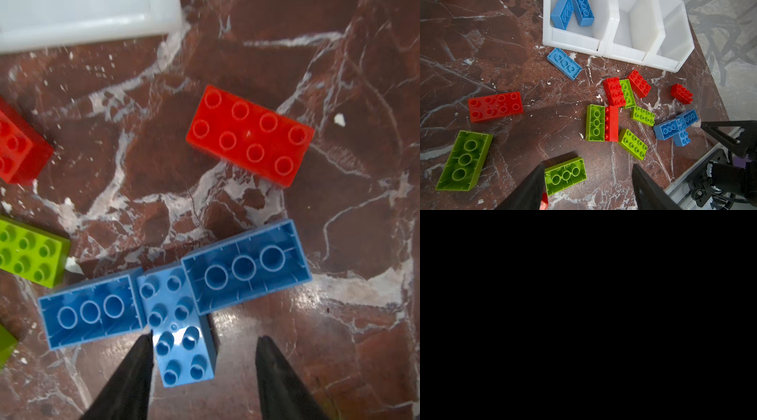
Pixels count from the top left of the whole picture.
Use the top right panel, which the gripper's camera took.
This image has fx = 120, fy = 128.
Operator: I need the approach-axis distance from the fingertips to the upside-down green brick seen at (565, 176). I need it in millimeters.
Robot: 61
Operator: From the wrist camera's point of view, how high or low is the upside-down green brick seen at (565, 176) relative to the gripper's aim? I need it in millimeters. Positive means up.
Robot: -95
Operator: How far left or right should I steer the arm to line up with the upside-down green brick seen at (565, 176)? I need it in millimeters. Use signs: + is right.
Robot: -35
